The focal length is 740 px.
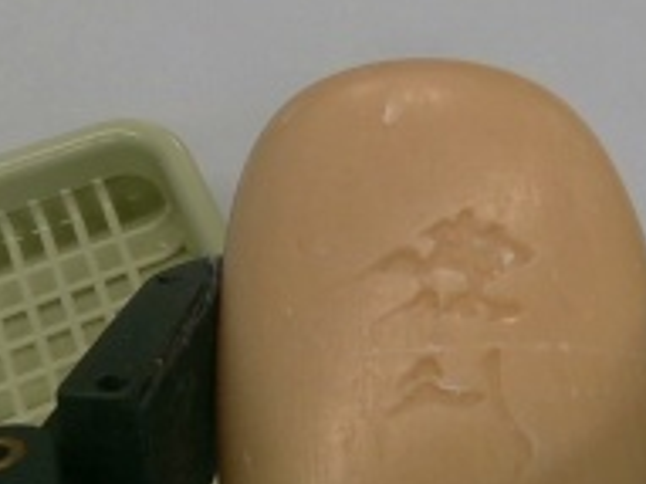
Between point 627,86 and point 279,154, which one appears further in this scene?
point 627,86

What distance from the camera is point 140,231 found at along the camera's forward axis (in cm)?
20.0

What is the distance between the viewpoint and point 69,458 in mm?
68

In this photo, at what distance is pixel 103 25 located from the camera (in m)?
0.266

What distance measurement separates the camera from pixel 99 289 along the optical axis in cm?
18.9

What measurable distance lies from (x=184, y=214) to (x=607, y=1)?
0.186 m

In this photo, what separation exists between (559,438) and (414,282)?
0.022m

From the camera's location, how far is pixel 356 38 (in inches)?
10.37

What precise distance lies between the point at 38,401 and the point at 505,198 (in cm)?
13.3

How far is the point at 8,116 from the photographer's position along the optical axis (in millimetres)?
244

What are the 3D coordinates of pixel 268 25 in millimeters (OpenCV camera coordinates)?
(-19, -77, 267)

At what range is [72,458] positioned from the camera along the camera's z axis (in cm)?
6.8

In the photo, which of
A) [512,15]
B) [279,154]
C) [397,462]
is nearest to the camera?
[397,462]

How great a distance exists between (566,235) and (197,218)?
0.118 metres

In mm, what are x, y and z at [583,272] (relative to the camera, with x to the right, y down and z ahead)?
(29, 3, 80)

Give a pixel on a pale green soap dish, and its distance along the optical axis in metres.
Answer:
(28,286), 0.192 metres

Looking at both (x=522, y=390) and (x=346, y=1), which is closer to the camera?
(x=522, y=390)

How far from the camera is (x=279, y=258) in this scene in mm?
85
